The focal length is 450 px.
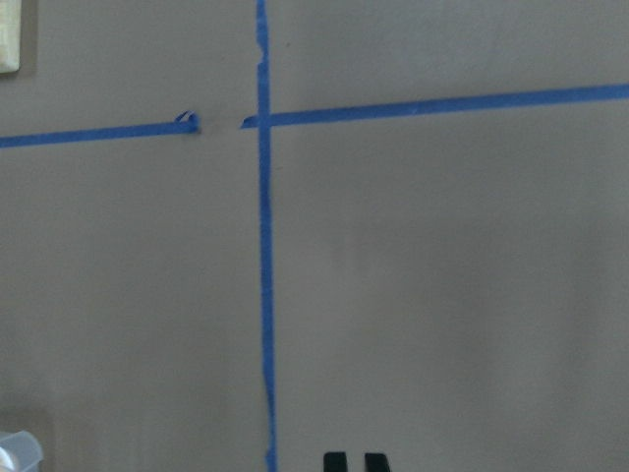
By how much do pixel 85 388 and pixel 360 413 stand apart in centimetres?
23.1

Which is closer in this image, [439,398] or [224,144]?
[439,398]

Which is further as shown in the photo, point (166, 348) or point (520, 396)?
point (166, 348)

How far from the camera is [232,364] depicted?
0.352 m

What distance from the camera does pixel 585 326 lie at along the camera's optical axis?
0.297 metres

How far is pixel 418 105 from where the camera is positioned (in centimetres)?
32.4

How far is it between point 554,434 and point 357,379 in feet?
0.441

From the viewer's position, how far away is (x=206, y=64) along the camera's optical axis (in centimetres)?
36.3

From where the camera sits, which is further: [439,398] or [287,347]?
[287,347]

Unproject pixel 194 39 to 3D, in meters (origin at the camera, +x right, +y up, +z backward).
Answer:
(-0.098, 0.157, -0.366)

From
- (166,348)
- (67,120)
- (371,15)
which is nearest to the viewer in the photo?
(371,15)

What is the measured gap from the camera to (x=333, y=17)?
0.340 m

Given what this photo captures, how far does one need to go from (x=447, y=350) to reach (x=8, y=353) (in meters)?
0.374

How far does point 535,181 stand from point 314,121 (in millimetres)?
161

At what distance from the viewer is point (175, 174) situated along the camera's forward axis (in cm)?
36.7

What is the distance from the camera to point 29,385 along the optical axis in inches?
15.51

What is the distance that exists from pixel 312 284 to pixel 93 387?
0.208m

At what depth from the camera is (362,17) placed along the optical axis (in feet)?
1.099

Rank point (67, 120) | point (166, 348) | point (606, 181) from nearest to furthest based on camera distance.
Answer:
1. point (606, 181)
2. point (166, 348)
3. point (67, 120)

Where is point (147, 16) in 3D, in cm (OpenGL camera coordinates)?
(-13.9, 18.1, -37.6)

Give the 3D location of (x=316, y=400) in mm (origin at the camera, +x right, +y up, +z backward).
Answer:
(1, -123, -337)

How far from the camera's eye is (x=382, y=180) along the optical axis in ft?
1.080

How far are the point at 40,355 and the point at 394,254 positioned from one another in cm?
31.5
